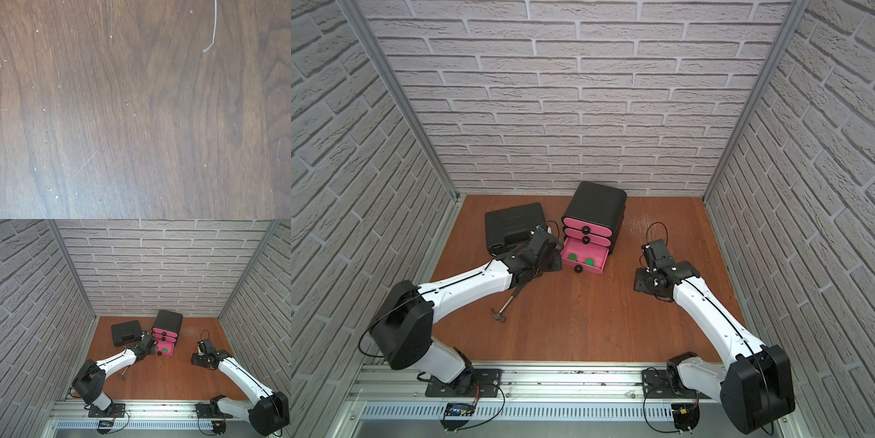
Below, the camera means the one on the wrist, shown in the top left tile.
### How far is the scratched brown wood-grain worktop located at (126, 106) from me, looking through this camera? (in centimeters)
About 19 cm

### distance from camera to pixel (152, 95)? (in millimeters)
About 188 mm

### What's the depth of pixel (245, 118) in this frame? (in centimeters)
About 19 cm

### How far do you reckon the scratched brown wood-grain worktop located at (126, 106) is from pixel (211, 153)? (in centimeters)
About 7 cm

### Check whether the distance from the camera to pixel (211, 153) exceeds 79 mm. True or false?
True

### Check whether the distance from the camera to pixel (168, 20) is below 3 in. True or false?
False

